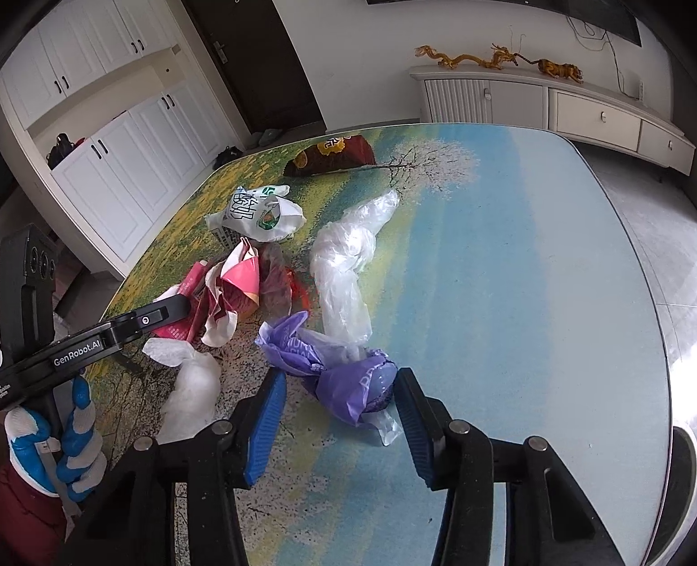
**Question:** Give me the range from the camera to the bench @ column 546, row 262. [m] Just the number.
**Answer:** 0.145

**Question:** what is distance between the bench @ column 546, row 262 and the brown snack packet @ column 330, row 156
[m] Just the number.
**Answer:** 0.221

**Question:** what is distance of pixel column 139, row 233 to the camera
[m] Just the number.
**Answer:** 1.495

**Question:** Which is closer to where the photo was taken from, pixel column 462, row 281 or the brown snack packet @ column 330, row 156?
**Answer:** pixel column 462, row 281

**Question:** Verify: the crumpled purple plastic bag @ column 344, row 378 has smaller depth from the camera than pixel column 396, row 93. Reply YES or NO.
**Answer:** YES

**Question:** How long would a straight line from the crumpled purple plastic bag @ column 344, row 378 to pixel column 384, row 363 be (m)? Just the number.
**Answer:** 0.017

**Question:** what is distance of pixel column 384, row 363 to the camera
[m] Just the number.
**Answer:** 0.110

